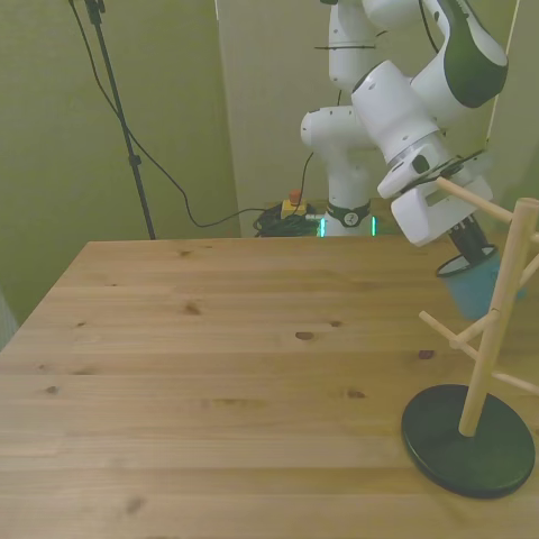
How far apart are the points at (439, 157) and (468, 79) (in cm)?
10.8
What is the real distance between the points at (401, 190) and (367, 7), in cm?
37.0
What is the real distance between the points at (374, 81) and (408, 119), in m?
0.071
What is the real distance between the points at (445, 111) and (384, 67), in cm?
11.0
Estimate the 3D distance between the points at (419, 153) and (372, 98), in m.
0.104
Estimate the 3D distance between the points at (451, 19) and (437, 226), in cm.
29.8
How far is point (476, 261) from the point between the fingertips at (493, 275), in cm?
3.5
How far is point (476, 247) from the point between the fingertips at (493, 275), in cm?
5.3
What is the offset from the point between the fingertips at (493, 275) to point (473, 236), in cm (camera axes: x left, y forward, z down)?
3.4, -1.1, -5.6
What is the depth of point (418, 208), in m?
0.570
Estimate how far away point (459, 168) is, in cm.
65.9
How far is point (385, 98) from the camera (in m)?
0.609
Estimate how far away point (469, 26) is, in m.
0.603
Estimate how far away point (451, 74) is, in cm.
60.2
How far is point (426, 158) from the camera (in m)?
0.594
